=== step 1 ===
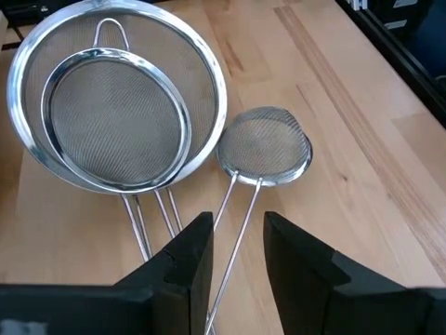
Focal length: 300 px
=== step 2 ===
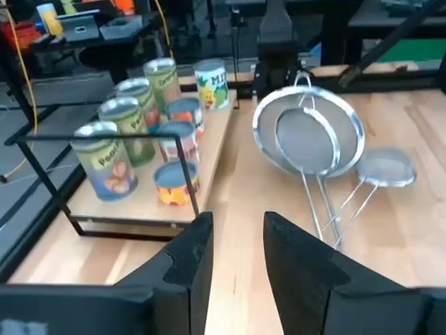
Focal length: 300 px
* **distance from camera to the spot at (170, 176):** 422 millimeters
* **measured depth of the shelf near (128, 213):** 419 millimeters
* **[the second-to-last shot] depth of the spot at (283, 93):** 340 millimeters
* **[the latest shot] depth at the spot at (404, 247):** 379 millimeters
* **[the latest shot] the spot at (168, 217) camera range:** 405 millimeters
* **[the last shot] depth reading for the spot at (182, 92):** 744 millimeters
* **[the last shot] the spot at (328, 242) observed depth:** 395 millimeters
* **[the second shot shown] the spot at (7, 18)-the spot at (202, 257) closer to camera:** the spot at (202, 257)
